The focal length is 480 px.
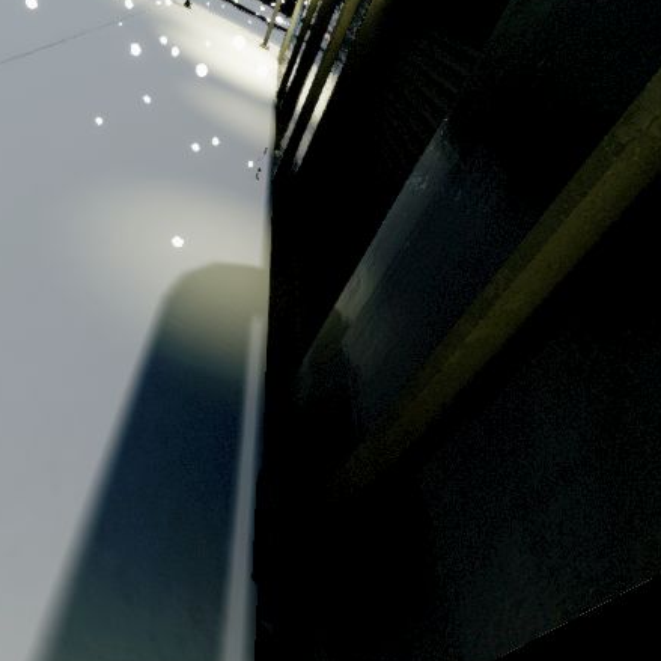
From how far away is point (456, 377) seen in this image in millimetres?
2132

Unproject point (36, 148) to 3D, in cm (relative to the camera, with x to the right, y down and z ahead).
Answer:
(-402, -245, 651)

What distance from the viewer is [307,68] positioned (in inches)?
589

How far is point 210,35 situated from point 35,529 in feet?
70.6

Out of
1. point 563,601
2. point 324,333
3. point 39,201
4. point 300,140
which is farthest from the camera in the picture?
point 300,140

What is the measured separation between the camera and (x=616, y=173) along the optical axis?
169cm

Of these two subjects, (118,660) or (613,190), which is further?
(118,660)

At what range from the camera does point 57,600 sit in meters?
2.44

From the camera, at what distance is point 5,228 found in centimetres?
485

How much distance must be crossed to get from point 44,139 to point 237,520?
6.32 meters

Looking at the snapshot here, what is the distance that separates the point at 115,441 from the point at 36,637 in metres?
1.44

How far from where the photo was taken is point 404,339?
7.82ft

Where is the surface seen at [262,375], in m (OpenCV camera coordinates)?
(-0.72, 0.49, 4.94)

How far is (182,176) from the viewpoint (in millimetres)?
8020

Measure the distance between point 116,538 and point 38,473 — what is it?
2.32 ft

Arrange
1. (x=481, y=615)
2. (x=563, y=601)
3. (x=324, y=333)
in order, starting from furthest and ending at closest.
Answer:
1. (x=324, y=333)
2. (x=481, y=615)
3. (x=563, y=601)

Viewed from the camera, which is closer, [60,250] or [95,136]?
[60,250]

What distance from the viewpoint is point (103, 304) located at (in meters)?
4.63

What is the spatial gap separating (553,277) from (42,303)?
4.20 metres

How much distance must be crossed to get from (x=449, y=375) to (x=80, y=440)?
2.71m

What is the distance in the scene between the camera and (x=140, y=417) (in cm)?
375

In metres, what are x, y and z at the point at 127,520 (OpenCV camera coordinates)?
(-1.39, 1.30, 3.03)

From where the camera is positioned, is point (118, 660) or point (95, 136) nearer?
point (118, 660)
